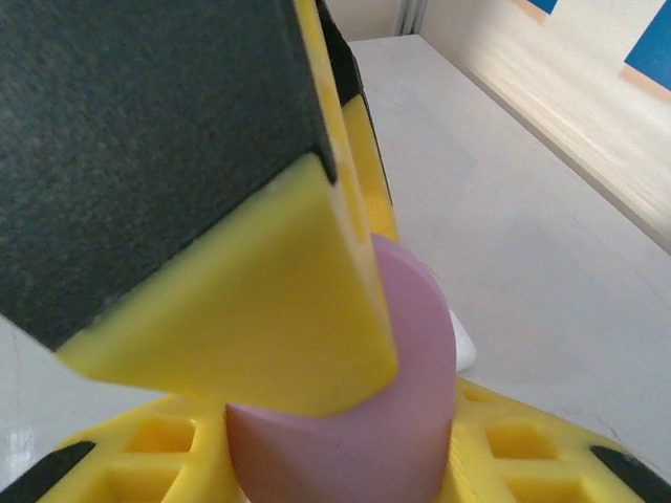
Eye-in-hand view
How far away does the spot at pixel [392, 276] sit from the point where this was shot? 6.7 cm
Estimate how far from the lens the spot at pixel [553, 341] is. 38.4 cm
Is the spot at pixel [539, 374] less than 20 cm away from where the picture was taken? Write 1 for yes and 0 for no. 0
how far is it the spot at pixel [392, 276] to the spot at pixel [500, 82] 69.1 cm
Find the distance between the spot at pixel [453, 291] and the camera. 40.6 cm
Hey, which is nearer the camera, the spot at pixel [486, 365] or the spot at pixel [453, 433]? The spot at pixel [453, 433]
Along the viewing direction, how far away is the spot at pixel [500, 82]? 64.8 cm
